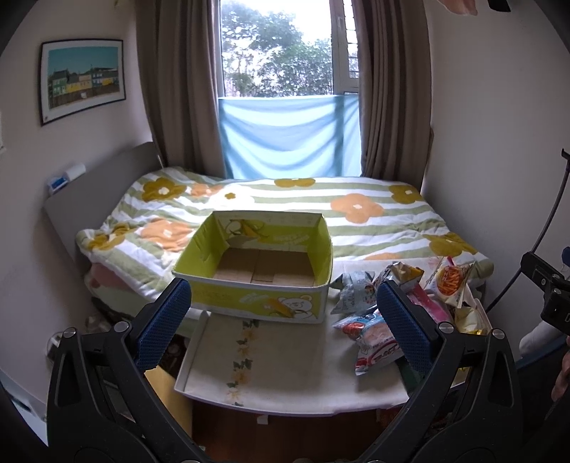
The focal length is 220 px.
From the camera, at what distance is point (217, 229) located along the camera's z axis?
0.604m

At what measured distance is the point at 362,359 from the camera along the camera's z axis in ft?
1.013

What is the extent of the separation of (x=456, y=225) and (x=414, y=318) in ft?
4.411

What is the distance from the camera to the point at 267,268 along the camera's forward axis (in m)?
0.561

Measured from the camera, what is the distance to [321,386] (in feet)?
0.982

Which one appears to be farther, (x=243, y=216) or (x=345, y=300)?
(x=243, y=216)

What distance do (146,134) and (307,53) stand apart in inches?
54.97

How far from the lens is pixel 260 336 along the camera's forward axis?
0.399 metres

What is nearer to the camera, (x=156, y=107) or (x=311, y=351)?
(x=311, y=351)

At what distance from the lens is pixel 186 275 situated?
37.1 centimetres

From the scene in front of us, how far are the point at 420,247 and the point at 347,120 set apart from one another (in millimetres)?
1127

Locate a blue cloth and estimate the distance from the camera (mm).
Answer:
[289, 135], 1604 mm

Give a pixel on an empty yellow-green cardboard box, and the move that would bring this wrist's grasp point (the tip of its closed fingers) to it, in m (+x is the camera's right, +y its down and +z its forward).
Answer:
[257, 264], offset (-0.073, 0.089, 0.445)

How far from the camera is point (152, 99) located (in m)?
1.275

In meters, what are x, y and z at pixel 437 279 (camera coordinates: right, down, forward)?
(0.346, 0.139, 0.395)

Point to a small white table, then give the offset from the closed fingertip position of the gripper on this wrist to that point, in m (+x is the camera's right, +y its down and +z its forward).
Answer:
(285, 374), offset (0.002, 0.251, 0.196)

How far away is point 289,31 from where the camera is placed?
1.200 m

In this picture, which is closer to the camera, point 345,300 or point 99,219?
point 345,300

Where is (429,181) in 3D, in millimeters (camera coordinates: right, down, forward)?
(1050, -260, 1337)

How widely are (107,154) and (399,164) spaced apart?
207.3cm
